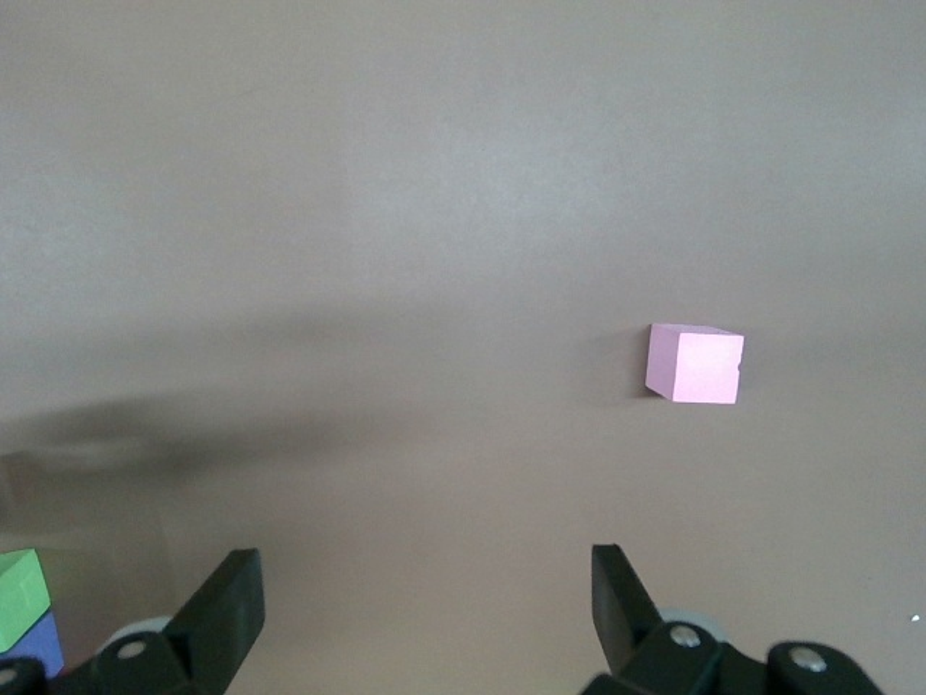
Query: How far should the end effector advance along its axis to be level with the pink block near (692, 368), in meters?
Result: Approximately 0.326 meters.
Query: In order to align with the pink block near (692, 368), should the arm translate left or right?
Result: That's right.
